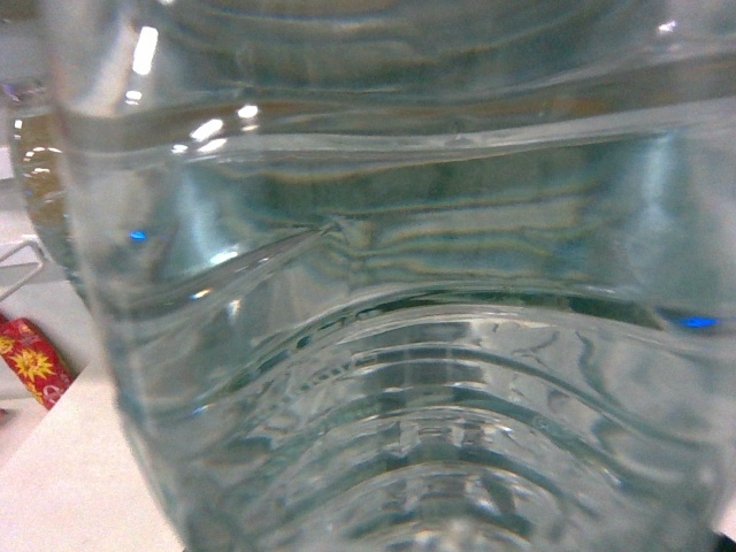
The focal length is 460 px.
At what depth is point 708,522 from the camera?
0.185m

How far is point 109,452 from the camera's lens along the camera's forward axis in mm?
290

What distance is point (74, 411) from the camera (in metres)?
0.327

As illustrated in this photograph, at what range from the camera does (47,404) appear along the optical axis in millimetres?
665

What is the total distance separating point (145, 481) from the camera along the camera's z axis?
0.266 metres

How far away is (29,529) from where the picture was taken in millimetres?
253

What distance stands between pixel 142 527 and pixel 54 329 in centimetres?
49.8

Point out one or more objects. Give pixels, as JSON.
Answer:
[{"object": "clear ribbed water bottle", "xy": [404, 289]}]

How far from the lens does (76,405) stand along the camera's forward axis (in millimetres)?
331

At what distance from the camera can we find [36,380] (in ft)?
2.132

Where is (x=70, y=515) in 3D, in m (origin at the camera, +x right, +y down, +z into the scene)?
(-0.171, 0.132, 0.256)

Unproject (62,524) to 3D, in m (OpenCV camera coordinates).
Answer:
(-0.172, 0.134, 0.252)
